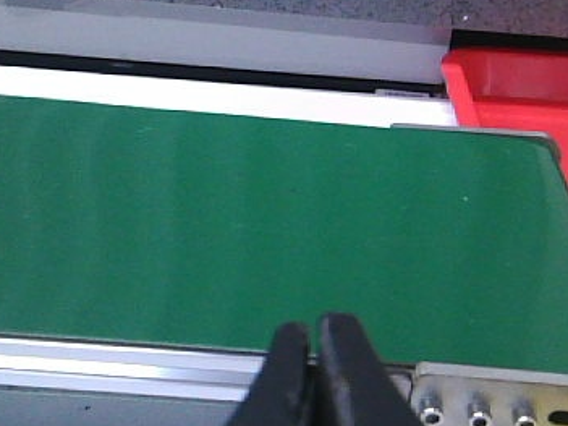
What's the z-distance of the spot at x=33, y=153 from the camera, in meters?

~0.330 m

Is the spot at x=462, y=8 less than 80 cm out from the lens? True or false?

true

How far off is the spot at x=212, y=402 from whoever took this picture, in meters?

~0.254 m

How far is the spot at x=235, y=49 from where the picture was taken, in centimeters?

~54.1 cm

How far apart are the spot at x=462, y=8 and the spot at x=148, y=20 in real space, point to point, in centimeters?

~20.5 cm

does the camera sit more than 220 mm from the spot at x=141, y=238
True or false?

true

